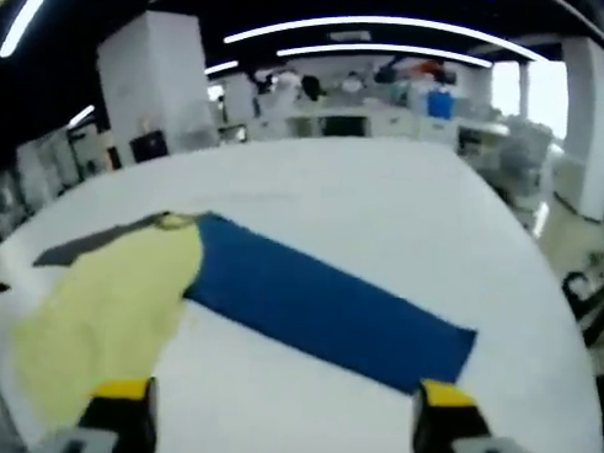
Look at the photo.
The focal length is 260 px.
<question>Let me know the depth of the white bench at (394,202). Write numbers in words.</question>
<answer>forty-five centimetres</answer>
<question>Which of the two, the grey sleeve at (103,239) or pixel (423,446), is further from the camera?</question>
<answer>the grey sleeve at (103,239)</answer>
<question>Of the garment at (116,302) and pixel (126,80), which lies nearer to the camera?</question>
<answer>the garment at (116,302)</answer>
